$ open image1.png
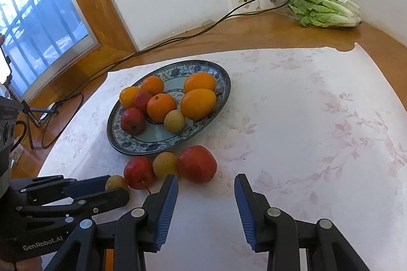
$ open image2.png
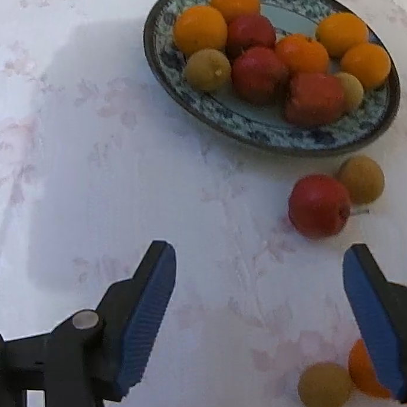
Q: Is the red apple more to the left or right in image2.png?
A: right
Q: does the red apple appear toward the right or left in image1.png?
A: left
